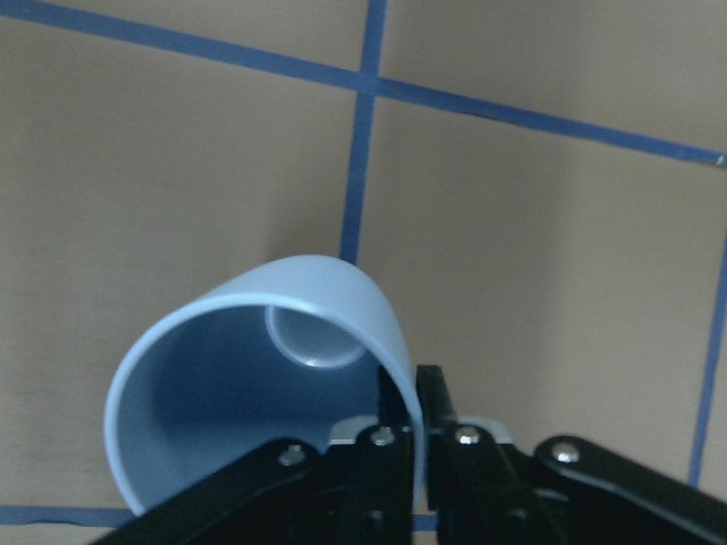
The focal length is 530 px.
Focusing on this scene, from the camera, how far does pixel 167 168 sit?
0.250 m

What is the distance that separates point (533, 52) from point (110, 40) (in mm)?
215

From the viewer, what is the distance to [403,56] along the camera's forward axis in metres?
0.274

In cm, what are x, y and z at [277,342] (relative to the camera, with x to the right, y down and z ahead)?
(-4.3, 3.2, 23.9)

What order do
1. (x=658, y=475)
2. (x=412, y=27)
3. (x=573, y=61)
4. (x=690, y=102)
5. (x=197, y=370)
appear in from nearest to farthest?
(x=658, y=475), (x=197, y=370), (x=412, y=27), (x=573, y=61), (x=690, y=102)

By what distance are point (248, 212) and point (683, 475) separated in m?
0.322

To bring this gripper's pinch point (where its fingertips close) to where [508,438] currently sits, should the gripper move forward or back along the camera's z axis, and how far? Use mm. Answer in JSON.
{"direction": "back", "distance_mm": 38}

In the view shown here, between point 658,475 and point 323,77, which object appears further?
point 323,77

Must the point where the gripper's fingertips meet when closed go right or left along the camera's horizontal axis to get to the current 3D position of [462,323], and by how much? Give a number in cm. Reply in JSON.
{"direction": "right", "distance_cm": 3.9}

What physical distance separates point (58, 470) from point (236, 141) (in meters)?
0.178

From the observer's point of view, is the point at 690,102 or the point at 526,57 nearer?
the point at 526,57

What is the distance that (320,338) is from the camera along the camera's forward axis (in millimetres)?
248

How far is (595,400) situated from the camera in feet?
1.063

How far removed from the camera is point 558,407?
0.317m

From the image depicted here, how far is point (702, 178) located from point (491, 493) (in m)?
0.321

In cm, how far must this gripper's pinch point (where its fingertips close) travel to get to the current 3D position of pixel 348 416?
5.9

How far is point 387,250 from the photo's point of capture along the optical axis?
0.925 feet

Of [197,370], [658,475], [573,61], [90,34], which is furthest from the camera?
[573,61]

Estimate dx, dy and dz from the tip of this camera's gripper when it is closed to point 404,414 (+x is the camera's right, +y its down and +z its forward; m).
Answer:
(-0.003, -0.002, -0.024)

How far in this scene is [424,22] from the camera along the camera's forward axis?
0.276m

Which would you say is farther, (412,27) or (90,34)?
(412,27)

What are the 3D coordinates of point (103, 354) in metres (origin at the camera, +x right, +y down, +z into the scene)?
(-0.127, 0.040, 0.250)

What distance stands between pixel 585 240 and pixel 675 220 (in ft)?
0.215

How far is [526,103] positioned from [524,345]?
13.7cm

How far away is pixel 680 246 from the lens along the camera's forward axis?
0.331m

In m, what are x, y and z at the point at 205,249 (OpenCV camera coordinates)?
(-0.082, -0.010, 0.258)

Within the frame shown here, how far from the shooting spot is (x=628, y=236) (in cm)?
32.0
